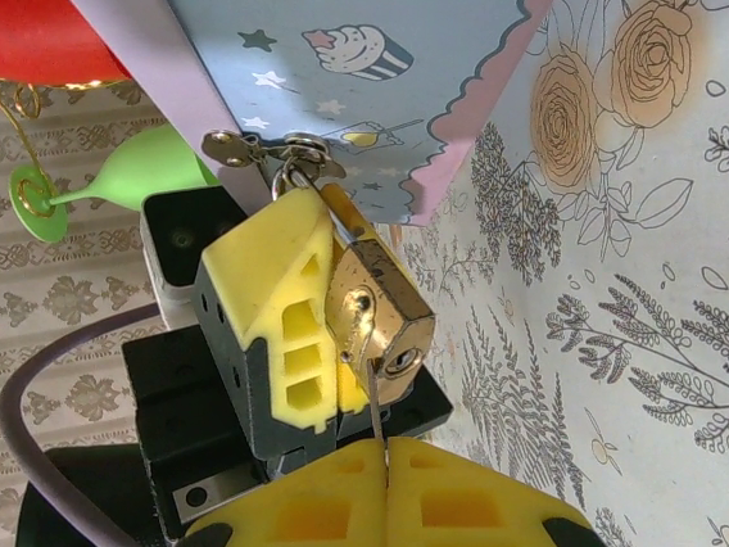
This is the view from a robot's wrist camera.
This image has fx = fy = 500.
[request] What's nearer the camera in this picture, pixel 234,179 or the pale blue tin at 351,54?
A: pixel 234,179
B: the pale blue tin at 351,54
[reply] B: the pale blue tin at 351,54
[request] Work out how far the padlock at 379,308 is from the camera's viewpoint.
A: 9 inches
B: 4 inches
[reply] B: 4 inches
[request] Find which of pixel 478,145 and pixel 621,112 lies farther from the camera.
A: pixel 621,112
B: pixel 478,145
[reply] B: pixel 478,145
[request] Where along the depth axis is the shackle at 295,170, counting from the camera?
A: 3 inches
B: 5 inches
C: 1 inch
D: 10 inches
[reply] B: 5 inches
